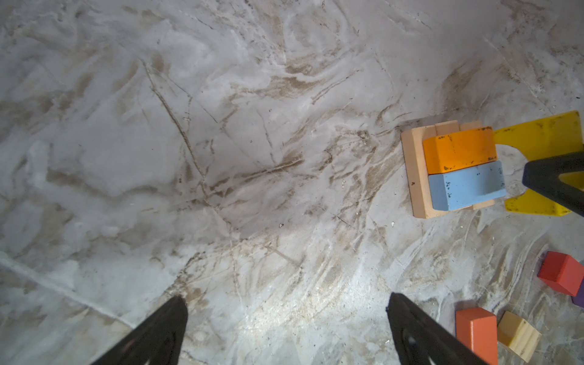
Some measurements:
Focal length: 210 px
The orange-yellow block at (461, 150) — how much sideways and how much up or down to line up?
right by 5.7 inches, up by 1.6 inches
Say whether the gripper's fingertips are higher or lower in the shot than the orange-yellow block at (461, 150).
lower
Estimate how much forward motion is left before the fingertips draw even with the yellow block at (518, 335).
about 2.2 inches
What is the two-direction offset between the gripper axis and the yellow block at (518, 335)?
right by 8.7 inches, down by 4.6 inches
